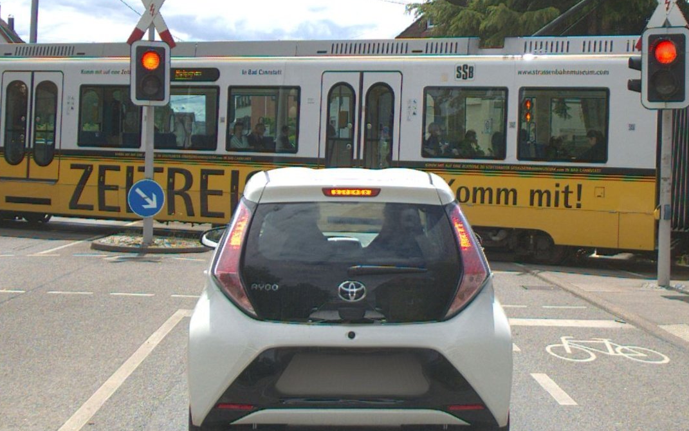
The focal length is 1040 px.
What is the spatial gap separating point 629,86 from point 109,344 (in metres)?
10.9

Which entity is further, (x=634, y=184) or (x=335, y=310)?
(x=634, y=184)

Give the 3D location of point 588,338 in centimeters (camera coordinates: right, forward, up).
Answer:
(222, 948, -106)

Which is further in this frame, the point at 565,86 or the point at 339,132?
the point at 339,132

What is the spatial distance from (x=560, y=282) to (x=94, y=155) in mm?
10337

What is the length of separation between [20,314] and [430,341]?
642 cm

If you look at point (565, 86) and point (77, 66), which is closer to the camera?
point (565, 86)

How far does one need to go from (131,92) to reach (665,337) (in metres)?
13.2

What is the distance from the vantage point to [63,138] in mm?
21066

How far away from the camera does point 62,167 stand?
2085 cm

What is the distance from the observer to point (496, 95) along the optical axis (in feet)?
57.8

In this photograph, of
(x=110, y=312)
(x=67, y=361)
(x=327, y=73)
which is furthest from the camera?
(x=327, y=73)

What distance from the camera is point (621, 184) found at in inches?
661

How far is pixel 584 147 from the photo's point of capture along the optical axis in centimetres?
1698

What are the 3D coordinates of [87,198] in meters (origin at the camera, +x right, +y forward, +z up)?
(-5.11, 20.69, 0.32)

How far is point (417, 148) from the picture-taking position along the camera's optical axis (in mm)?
18174

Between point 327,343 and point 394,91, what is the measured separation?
13.6 m

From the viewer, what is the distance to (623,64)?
16739 mm

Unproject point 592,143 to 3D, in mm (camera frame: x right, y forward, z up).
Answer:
(4056, 16924, 1110)

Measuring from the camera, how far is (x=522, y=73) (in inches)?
683

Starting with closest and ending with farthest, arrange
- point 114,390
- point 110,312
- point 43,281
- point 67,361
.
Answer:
point 114,390, point 67,361, point 110,312, point 43,281

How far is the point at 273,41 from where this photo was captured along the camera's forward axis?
63.9 feet

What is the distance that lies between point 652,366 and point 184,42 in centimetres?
1408
